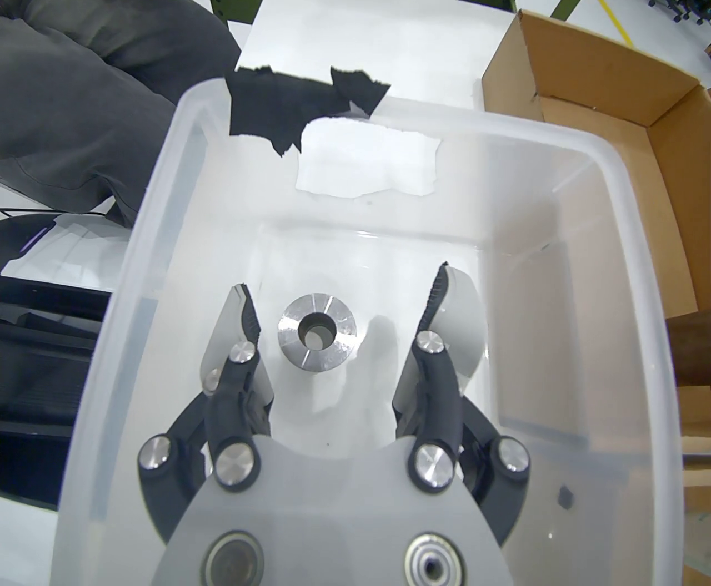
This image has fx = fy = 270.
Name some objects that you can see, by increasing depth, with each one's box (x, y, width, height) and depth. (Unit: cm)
- black tape: [226, 67, 163, 89], 11.5 cm
- clear plastic bin: [52, 81, 631, 505], 14.8 cm

